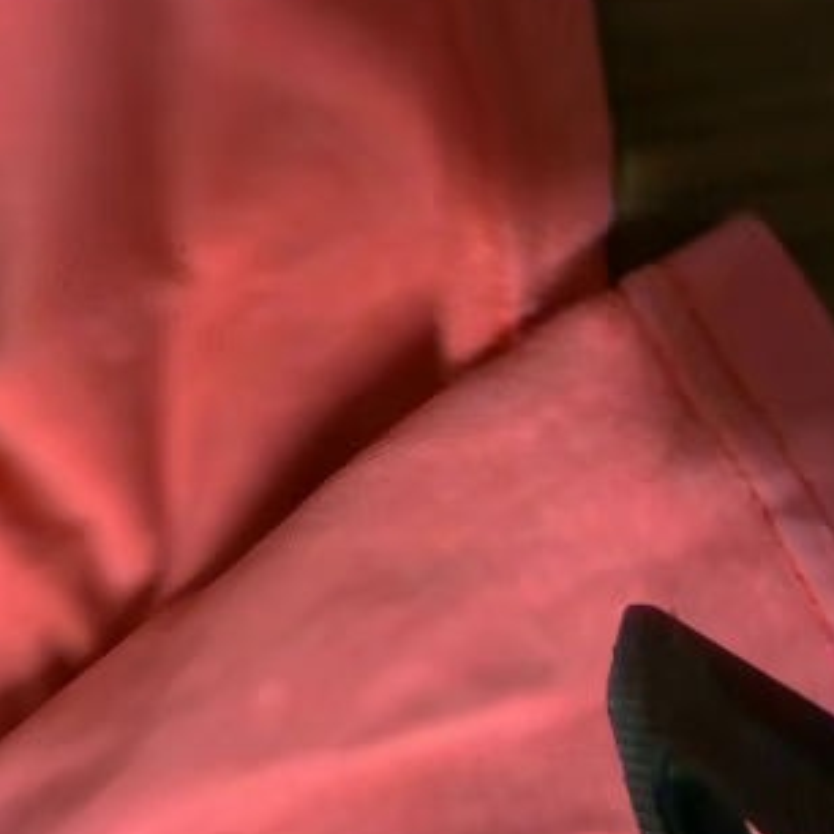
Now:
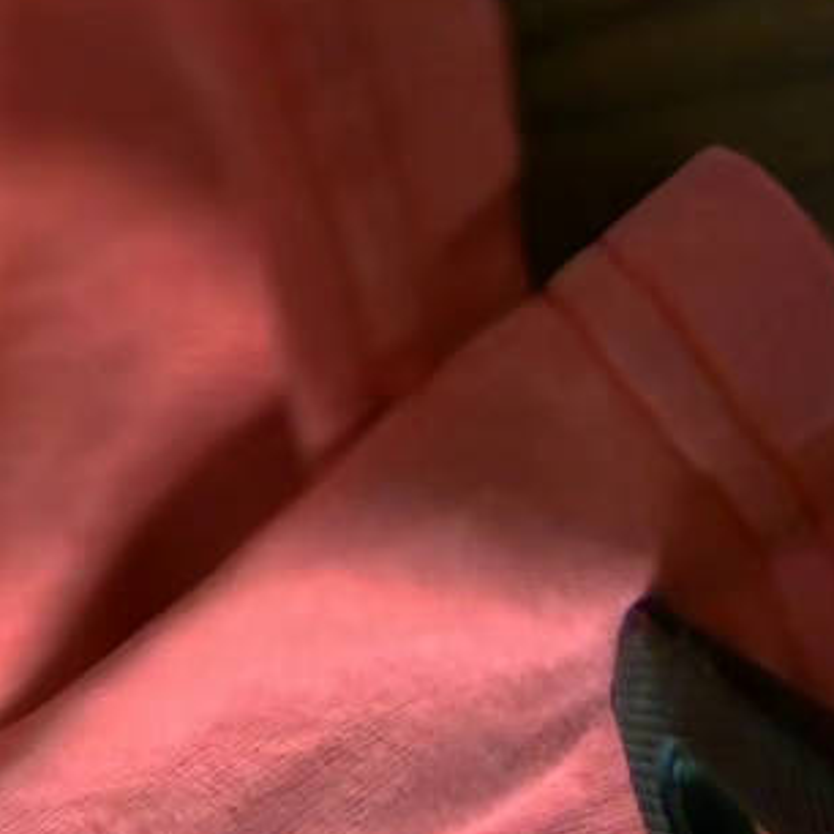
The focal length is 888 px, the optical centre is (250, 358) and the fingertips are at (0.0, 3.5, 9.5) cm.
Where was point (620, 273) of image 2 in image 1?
[669, 283]
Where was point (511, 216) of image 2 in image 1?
[600, 248]
